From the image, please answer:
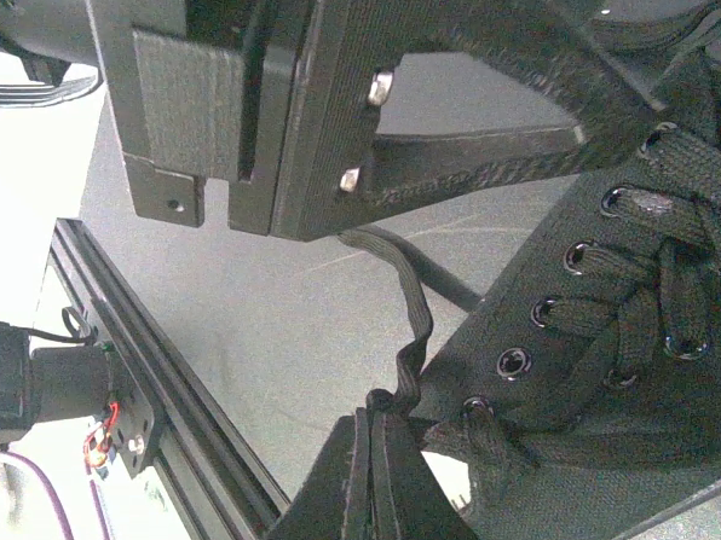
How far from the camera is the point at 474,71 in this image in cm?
20.4

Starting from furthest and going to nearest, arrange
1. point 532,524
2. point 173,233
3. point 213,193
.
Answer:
1. point 173,233
2. point 213,193
3. point 532,524

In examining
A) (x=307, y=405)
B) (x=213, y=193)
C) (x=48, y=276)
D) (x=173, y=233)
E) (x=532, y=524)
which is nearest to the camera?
(x=532, y=524)

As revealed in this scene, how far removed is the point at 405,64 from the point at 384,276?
0.104 meters

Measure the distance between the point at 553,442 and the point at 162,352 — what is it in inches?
13.58

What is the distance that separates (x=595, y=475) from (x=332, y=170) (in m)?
0.090

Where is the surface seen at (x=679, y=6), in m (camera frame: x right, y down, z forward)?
(0.103, -0.085, 0.153)

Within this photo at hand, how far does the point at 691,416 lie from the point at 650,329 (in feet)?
0.073

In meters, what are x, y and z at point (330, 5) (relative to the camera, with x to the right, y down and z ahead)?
(-0.004, -0.034, 0.061)

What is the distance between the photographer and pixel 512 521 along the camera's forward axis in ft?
0.375

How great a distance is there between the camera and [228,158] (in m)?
0.080

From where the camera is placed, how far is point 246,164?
3.28 inches

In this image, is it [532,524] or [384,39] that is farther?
[532,524]

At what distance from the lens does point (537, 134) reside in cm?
10.0

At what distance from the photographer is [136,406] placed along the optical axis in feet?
1.248

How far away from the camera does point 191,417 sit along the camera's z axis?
34.4cm

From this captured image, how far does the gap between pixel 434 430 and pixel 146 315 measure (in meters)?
0.360

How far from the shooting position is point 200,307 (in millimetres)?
348

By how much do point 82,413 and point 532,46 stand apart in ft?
1.476

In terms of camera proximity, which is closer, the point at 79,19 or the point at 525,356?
the point at 79,19

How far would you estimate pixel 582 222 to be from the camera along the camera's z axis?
125mm

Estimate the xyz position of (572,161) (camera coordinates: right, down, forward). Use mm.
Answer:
(45, -23, 100)

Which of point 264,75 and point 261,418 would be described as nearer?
point 264,75
